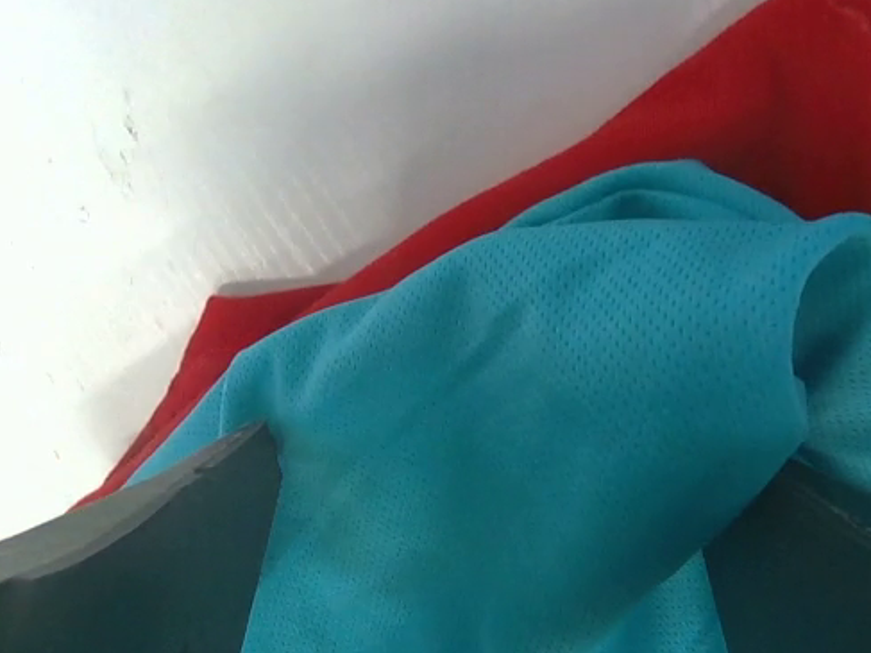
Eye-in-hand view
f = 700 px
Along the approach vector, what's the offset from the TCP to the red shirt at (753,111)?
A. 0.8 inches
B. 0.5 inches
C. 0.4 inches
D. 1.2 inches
D.
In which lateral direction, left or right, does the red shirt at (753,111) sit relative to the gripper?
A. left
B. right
B.
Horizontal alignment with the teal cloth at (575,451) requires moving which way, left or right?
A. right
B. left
A.
